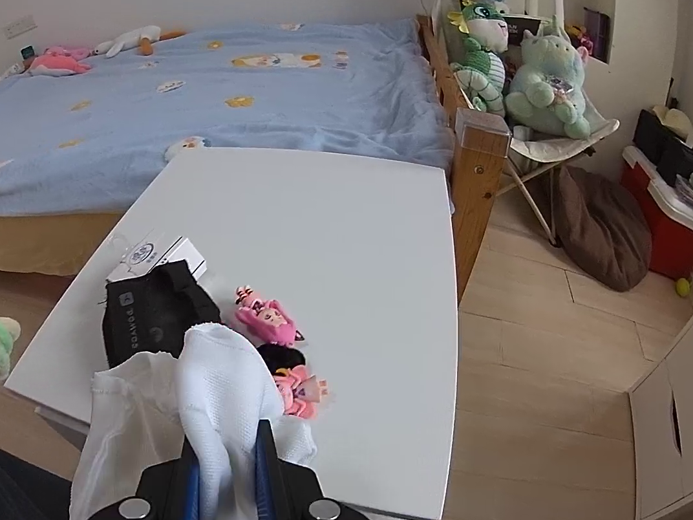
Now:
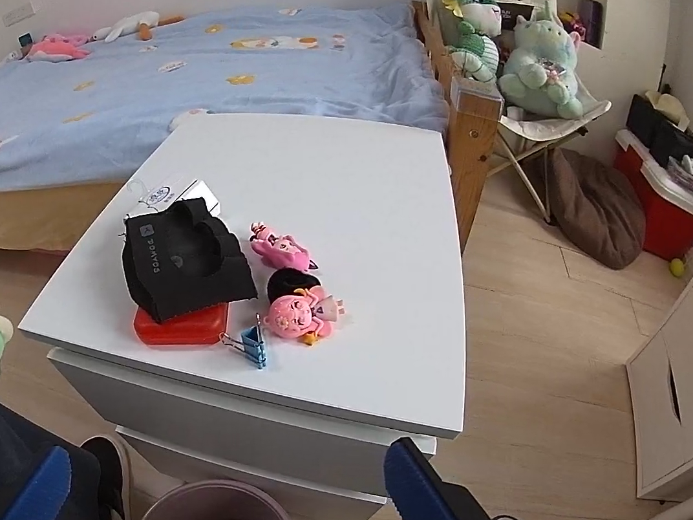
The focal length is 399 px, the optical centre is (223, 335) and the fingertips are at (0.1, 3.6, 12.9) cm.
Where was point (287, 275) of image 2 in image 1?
[270, 351]
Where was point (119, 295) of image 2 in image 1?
[100, 364]
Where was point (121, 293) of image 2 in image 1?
[101, 362]
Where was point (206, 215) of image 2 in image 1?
[188, 280]
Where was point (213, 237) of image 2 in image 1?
[193, 309]
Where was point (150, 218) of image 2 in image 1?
[130, 284]
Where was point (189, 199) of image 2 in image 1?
[170, 262]
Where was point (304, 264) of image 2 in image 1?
[289, 337]
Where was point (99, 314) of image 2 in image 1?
[80, 378]
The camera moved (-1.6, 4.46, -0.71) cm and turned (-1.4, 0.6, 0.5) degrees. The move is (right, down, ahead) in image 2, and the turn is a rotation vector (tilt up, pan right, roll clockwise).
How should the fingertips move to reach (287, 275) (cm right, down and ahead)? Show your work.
Same point in image 1: (270, 351)
Lens distortion: small
Corrected for the turn = (270, 351) rotated by (1.4, -0.6, -0.5) degrees = (266, 341)
Disparity in y = 341 - 275 = 66 px
Pixels from centre = 341 - 335 = 6 px
Depth = (focal length * move down - pixels from centre * move ahead) / disparity = (399 * 4.46 - 6 * (-0.71)) / 66 = (1779.54 - (-4.26)) / 66 = 1783.8 / 66 = 27.0 cm
Right of the camera = (x - centre x) * depth / focal length = (287 - 223) * 27.0 / 399 = 4.3 cm
Down from the camera = (y - centre y) * depth / focal length = (275 - 335) * 27.0 / 399 = -4.1 cm
From the fingertips = (right, down, depth) - fingertips = (4.3, -4.1, 27.0) - (0.1, 3.6, 12.9) = (4.2, -7.7, 14.1) cm
Would closing now pinch that exact spot? no
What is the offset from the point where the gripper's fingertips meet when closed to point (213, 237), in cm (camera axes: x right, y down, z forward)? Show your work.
Same point in image 1: (193, 309)
Lens distortion: small
Corrected for the turn = (193, 309) rotated by (1.4, -0.6, -0.5) degrees = (188, 299)
Disparity in y = 299 - 237 = 62 px
Pixels from centre = 299 - 335 = -36 px
Depth = (focal length * move down - pixels from centre * move ahead) / disparity = (399 * 4.46 - (-36) * (-0.71)) / 62 = (1779.54 - 25.56) / 62 = 1753.98 / 62 = 28.3 cm
Right of the camera: about -0.8 cm
Down from the camera: about -7.1 cm
From the fingertips = (right, down, depth) - fingertips = (-0.8, -7.1, 28.3) - (0.1, 3.6, 12.9) = (-0.9, -10.7, 15.4) cm
Would closing now pinch that exact spot? no
